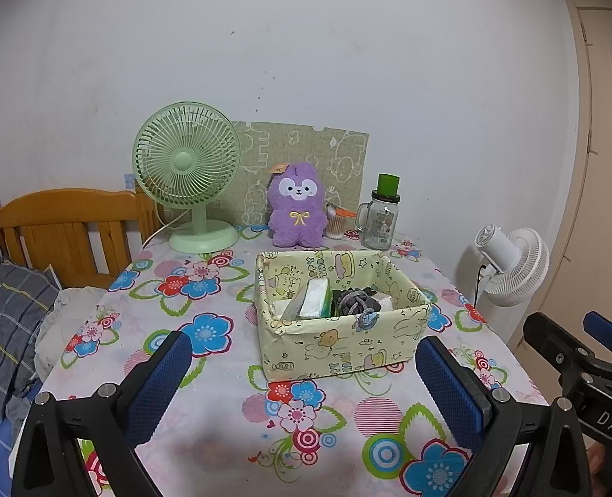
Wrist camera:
Operator: How far is it from the table at 221,441 over to the plush at 298,209? Report lengths in mm.
Robot: around 506 millimetres
Operator: I'm trying to figure out if the plush at 298,209 or the tissue pack at 315,299 is closer to the camera. Which?
Robot: the tissue pack
Operator: how far away is the spot at pixel 367,167 from the camera in this shot
Report lengths in mm.
Robot: around 725 millimetres
Operator: Say the depth of the box at 344,345. Report lengths in mm.
Robot: around 274 millimetres
